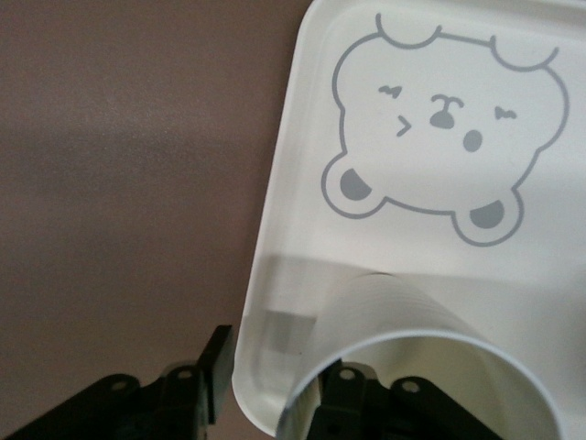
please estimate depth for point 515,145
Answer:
15.8cm
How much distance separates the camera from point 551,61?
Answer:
15.1cm
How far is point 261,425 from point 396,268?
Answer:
10.5cm
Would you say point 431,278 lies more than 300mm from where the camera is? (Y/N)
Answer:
N
